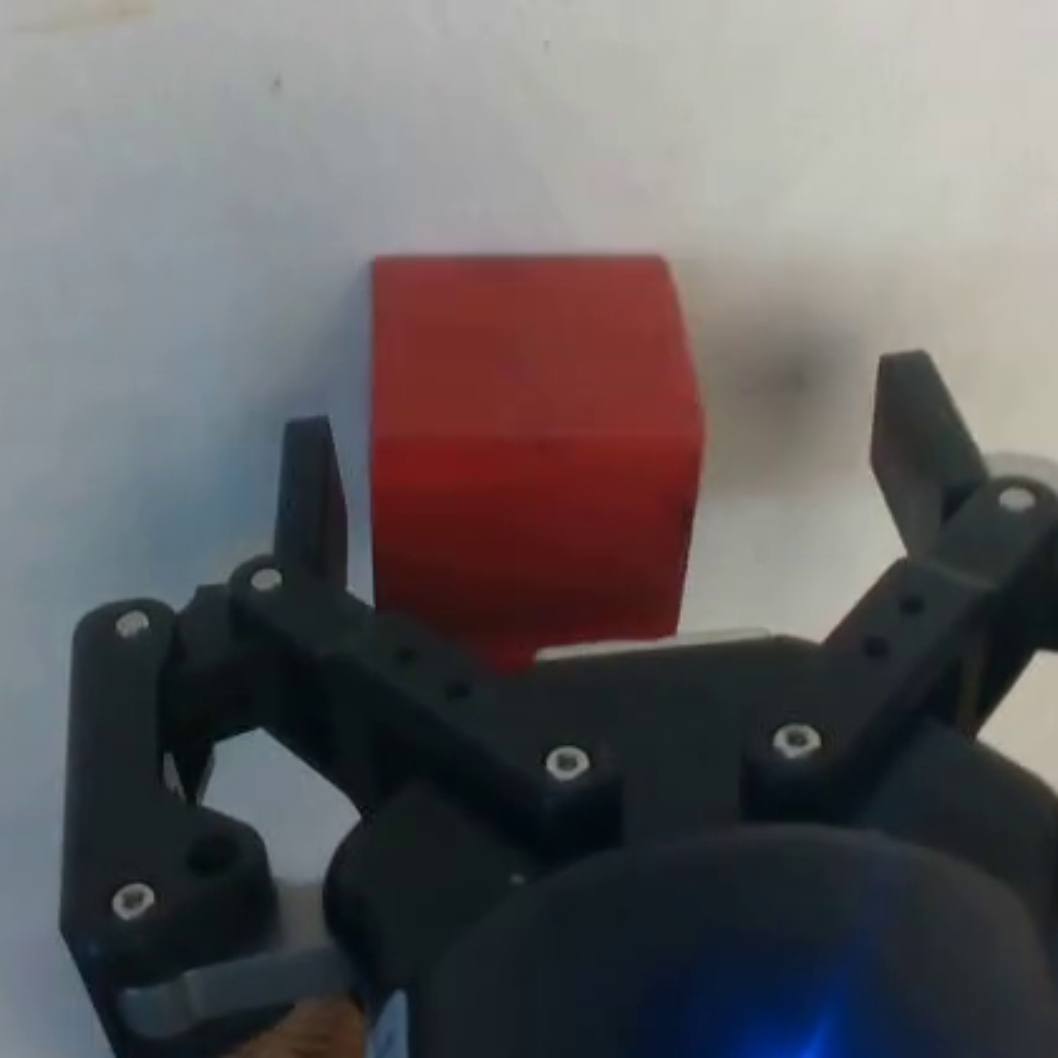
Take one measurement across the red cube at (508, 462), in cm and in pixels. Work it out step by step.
True size: about 4.5 cm
Endpoints: (371, 462), (699, 462)
Size in pixels = 699 - 371 = 328 px
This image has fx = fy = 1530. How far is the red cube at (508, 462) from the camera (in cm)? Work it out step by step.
Depth = focal length * true size / size in pixels = 1530 * 4.5 / 328 = 21.0 cm
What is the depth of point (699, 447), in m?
0.212
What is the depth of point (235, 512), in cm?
28.4
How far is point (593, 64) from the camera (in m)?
0.228
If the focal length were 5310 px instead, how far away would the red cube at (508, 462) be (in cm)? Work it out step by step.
Depth = focal length * true size / size in pixels = 5310 * 4.5 / 328 = 72.9 cm
